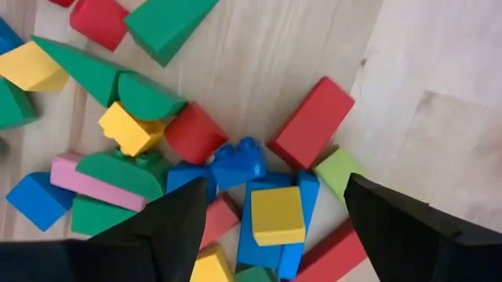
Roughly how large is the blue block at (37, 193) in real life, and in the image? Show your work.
Real size ≈ 3.7 cm
Endpoints: (22, 180), (62, 215)
Size in the image = √((62 - 22)² + (215 - 180)²) = 53 px
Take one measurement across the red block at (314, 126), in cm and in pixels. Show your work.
Real size ≈ 2.8 cm
Endpoints: (295, 110), (329, 138)
Size in the image = √((329 - 295)² + (138 - 110)²) = 44 px
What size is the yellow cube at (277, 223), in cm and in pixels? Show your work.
Real size ≈ 3.1 cm
Endpoints: (274, 189), (280, 243)
Size in the image = √((280 - 274)² + (243 - 189)²) = 54 px
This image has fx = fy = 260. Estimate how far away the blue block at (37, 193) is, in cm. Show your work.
Distance = focal length × real size / size in the image = 260 × 3.7 / 53 = 18.2 cm
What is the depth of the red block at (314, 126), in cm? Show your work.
Distance = focal length × real size / size in the image = 260 × 2.8 / 44 = 16.5 cm
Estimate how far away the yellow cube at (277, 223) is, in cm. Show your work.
Distance = focal length × real size / size in the image = 260 × 3.1 / 54 = 14.9 cm
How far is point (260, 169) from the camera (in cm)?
15.5
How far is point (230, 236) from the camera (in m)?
0.201
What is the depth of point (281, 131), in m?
0.163
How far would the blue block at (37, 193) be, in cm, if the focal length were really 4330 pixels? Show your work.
Distance = focal length × real size / size in the image = 4330 × 3.7 / 53 = 302.3 cm
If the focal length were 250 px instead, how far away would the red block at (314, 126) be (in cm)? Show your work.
Distance = focal length × real size / size in the image = 250 × 2.8 / 44 = 15.9 cm
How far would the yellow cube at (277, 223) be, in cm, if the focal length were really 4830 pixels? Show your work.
Distance = focal length × real size / size in the image = 4830 × 3.1 / 54 = 277.3 cm
